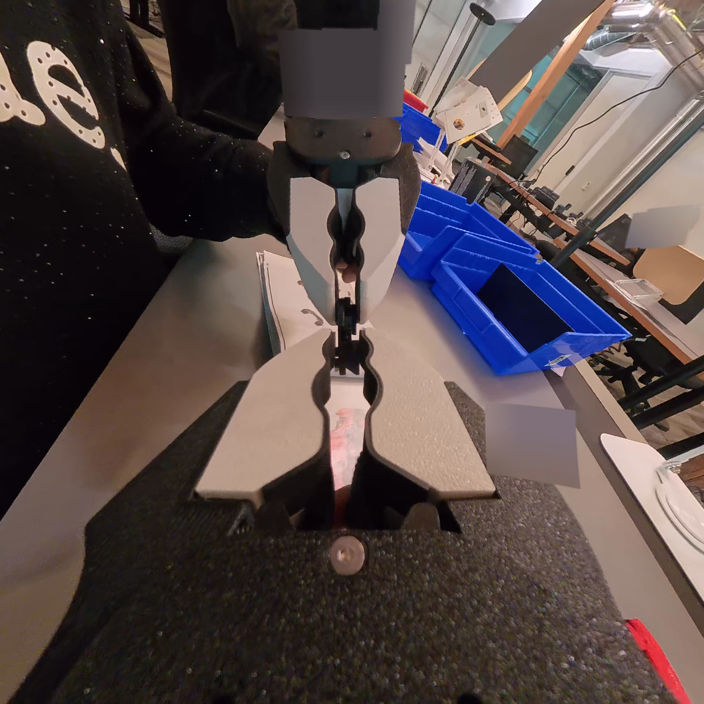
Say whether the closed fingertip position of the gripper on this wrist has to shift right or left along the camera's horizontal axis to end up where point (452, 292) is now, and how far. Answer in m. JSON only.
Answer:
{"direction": "right", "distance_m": 0.157}

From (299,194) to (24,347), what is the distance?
6.54 inches

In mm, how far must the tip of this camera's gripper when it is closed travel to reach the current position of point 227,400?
71

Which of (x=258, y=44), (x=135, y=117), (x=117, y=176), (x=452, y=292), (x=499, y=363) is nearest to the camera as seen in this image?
(x=117, y=176)

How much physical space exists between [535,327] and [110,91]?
22.43 inches

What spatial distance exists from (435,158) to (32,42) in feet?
4.426

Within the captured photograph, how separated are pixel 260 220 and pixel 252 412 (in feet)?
0.827

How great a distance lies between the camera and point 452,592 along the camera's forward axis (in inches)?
1.81

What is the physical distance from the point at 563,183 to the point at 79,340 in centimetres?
647.6

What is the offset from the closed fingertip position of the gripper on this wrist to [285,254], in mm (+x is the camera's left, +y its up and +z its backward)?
(88, 123, -254)

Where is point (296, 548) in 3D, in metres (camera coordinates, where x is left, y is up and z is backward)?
(0.009, -0.034, -0.051)

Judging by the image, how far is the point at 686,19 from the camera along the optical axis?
3.221 m

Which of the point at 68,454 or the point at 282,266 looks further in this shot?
the point at 282,266

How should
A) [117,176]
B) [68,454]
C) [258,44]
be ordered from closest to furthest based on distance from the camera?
[68,454] < [117,176] < [258,44]

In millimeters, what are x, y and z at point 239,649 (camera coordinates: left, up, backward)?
(15, -41, -40)

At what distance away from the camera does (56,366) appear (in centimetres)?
17.5

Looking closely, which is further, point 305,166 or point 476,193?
point 476,193

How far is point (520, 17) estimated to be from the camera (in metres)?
4.891

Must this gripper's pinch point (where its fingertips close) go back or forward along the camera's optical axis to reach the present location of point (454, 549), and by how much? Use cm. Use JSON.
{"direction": "back", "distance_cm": 9.3}

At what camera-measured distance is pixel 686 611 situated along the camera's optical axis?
29.8cm

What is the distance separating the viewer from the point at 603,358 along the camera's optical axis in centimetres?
212.5

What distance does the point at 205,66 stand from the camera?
685 millimetres

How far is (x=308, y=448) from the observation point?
73 mm

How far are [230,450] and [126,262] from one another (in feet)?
0.714

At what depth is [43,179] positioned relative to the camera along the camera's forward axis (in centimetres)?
14.3

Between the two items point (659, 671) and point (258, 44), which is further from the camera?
point (258, 44)

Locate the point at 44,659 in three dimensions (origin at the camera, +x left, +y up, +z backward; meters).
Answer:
(0.044, -0.044, -0.042)
